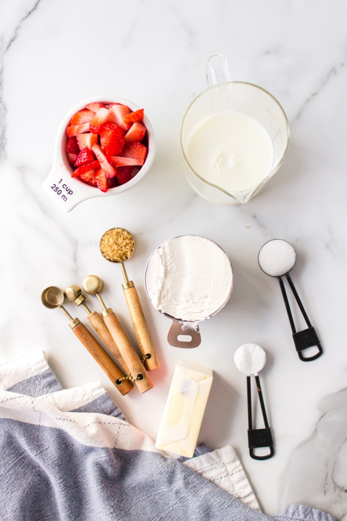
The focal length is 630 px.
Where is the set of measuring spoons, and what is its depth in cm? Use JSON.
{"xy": [109, 320], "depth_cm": 59.1}
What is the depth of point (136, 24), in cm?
60.1
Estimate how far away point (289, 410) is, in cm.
59.5
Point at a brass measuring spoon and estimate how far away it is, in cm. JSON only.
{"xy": [119, 255], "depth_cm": 59.7}
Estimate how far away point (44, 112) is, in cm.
61.2
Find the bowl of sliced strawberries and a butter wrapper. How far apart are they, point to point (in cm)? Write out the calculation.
Bowl of sliced strawberries: pixel (99, 151), depth ≈ 53.3 cm
Butter wrapper: pixel (184, 409), depth ≈ 57.5 cm
Gap in the image plane ≈ 24.1 cm
Depth gap = 57.5 - 53.3 = 4.2 cm
Distance = √(gap in the image plane² + depth gap²) = √(24.1² + 4.2²) = 24.5 cm
